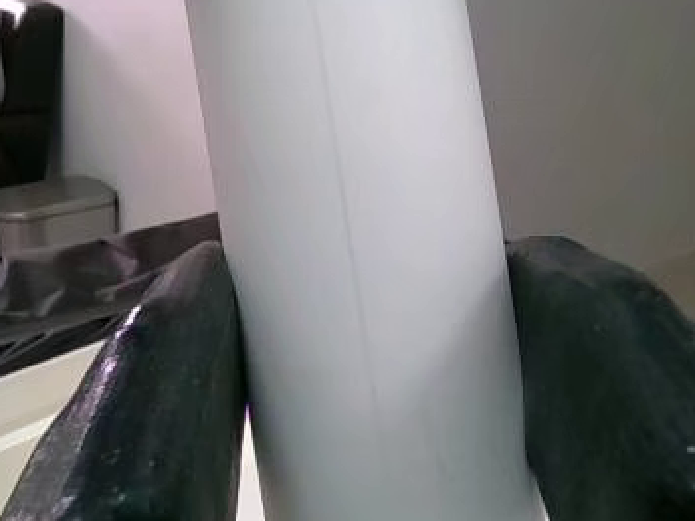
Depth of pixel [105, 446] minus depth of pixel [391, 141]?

-2 centimeters.

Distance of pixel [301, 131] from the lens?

8 centimeters.

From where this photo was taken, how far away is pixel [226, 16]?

8 centimeters.

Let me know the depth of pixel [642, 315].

7 centimeters.

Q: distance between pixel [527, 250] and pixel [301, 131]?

3 centimeters.

